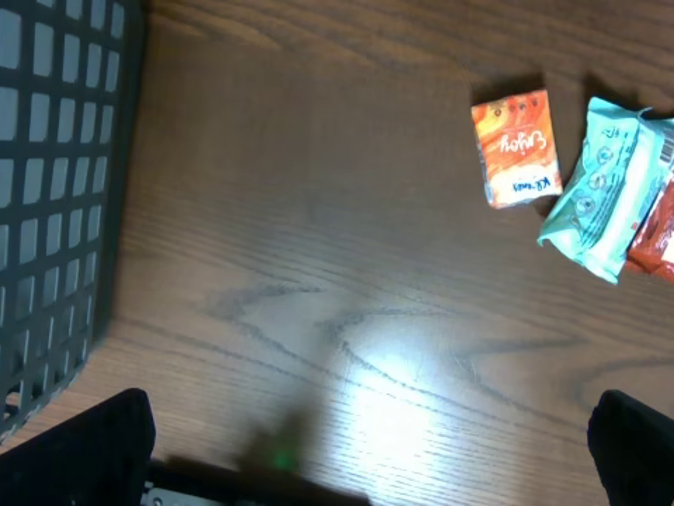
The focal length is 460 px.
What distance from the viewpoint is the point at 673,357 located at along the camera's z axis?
349mm

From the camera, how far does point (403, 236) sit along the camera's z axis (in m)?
0.367

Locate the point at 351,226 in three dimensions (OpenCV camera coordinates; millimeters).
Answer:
(13, -21, 372)

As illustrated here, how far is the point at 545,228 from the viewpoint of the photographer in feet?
1.098

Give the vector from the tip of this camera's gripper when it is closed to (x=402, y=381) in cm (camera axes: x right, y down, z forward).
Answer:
(5.1, 7.7, 29.5)

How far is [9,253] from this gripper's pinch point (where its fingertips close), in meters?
0.262

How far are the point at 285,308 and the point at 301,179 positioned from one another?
0.110 metres

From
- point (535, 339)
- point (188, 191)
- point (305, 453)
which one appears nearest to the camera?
point (535, 339)

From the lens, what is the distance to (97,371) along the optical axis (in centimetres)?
43.6

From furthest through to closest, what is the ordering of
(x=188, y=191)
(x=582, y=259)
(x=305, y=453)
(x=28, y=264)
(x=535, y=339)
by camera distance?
(x=305, y=453) > (x=188, y=191) > (x=535, y=339) > (x=582, y=259) > (x=28, y=264)

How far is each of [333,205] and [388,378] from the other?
0.155m

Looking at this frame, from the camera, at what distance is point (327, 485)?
0.420 meters

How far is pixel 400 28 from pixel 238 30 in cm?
12.6

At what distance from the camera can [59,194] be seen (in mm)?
304

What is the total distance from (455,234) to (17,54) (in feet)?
0.968

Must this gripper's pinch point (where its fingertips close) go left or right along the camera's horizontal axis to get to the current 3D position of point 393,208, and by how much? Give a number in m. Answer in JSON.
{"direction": "right", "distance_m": 0.040}

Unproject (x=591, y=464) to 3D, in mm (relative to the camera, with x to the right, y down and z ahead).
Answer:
(220, 183, 376)

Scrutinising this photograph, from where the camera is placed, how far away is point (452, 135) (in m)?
0.346

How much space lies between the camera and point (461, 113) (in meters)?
0.342

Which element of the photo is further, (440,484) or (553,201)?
(440,484)

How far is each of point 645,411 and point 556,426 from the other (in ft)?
1.142

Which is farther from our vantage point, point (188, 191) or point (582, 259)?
point (188, 191)

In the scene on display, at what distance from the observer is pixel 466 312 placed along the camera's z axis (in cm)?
37.0

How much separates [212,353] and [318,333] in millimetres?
98

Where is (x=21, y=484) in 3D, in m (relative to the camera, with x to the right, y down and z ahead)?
(-0.043, 0.031, 0.065)

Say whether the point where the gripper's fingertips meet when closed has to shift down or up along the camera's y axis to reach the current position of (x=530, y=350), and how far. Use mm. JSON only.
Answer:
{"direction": "down", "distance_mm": 47}
